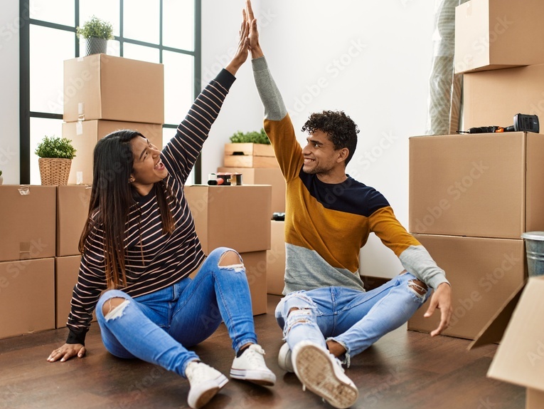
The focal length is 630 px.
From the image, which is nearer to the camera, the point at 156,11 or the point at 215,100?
the point at 215,100

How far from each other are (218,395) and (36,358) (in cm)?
79

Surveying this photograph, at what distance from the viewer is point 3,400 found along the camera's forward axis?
68.9 inches

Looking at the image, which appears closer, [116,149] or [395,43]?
[116,149]

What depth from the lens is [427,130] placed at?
3.41 m

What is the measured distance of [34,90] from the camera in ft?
10.8

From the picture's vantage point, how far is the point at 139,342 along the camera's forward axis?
5.80ft

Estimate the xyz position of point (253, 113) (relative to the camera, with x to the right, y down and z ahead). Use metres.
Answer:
(-0.13, -0.65, 4.49)

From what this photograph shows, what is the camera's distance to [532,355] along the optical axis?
0.61 meters

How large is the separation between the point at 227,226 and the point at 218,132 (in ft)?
4.69

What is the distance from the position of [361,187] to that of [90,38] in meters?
1.61

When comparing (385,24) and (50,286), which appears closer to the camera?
(50,286)

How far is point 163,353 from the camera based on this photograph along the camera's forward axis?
1732 mm

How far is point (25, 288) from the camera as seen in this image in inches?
103

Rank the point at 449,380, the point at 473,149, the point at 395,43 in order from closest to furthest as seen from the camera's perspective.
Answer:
the point at 449,380
the point at 473,149
the point at 395,43

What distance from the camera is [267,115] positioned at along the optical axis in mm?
2249

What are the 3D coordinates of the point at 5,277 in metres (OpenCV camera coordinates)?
(-1.07, 0.29, 2.55)

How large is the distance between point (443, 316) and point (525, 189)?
79cm

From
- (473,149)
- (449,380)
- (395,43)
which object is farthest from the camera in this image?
(395,43)

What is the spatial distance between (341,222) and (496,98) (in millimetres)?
991

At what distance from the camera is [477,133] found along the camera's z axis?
8.22 ft

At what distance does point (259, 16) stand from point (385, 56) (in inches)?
45.3

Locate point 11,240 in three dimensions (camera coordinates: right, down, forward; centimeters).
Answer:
(-106, 15, 257)
